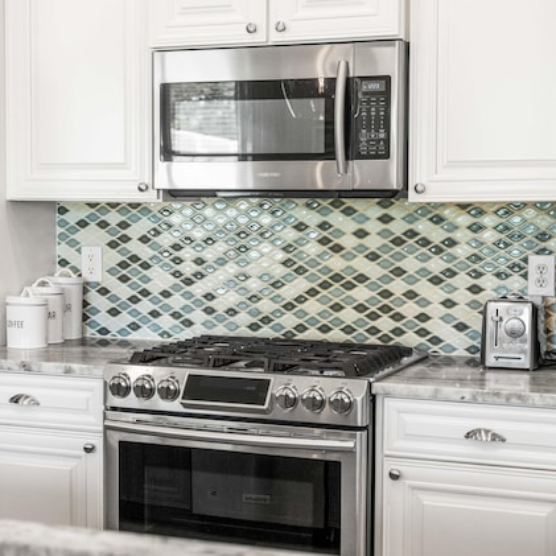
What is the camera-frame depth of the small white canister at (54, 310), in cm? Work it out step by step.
Edges: (40, 278), (63, 342)
Real size parallel to the image plane: about 24.0 cm
Apparent size = sqrt((63 - 40)^2 + (342 - 278)^2) = 68 px
Focal length: about 1060 px
Depth = focal length * real size / apparent size = 1060 * 24.0 / 68 = 374.1 cm
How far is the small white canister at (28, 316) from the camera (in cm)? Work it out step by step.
Edges: (26, 291), (26, 350)
Real size parallel to the image plane: about 19.9 cm
Apparent size = 350 - 291 = 59 px
Depth = focal length * real size / apparent size = 1060 * 19.9 / 59 = 357.5 cm
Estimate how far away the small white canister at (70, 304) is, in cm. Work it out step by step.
Edges: (62, 267), (81, 338)
Real size parallel to the image plane: about 26.6 cm
Apparent size = sqrt((81 - 62)^2 + (338 - 267)^2) = 73 px
Depth = focal length * real size / apparent size = 1060 * 26.6 / 73 = 386.2 cm
